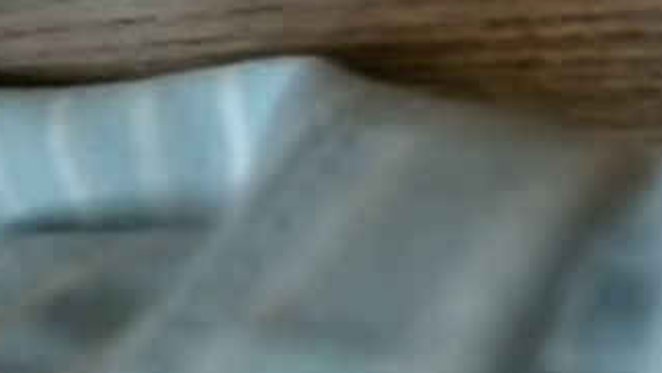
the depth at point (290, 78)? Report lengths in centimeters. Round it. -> Looks like 7 centimeters.
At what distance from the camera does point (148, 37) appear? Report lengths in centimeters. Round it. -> Maybe 8 centimeters.
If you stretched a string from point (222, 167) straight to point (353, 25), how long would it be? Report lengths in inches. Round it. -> Straight line: 1 inch.
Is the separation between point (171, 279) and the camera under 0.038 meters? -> no
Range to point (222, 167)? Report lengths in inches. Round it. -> I'd say 3 inches.
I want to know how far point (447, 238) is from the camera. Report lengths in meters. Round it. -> Looks like 0.07 meters.
